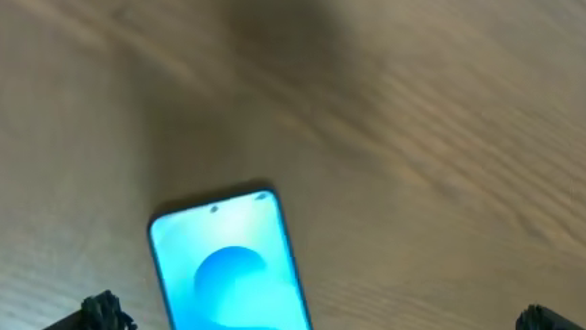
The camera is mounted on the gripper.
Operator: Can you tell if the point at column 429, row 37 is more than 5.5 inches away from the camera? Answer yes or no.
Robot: yes
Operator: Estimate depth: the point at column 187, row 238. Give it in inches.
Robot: 9.6 inches
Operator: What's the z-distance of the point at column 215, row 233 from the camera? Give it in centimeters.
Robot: 24.9 centimeters
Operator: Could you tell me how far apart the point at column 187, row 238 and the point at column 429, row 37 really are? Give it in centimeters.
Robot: 22.4 centimeters
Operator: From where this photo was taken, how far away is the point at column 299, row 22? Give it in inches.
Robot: 11.6 inches
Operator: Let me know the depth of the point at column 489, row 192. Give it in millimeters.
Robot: 321 millimeters
